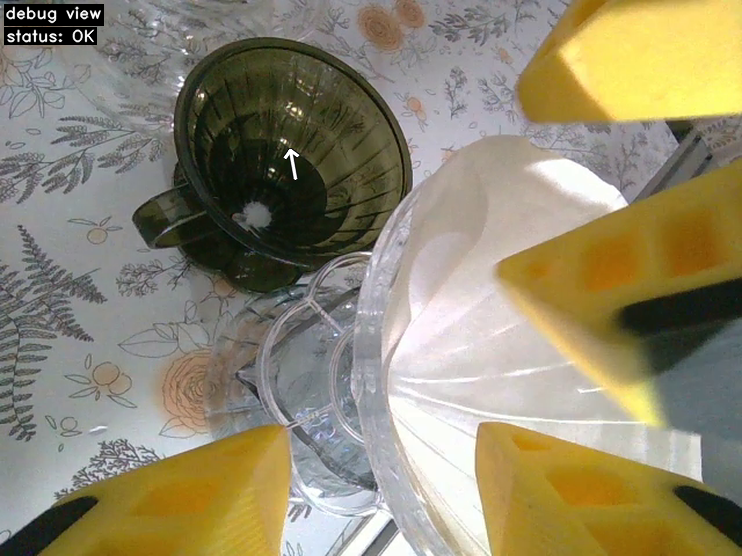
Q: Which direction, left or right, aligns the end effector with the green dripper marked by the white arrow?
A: Left.
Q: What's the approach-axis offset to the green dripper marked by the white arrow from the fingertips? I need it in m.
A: 0.179m.
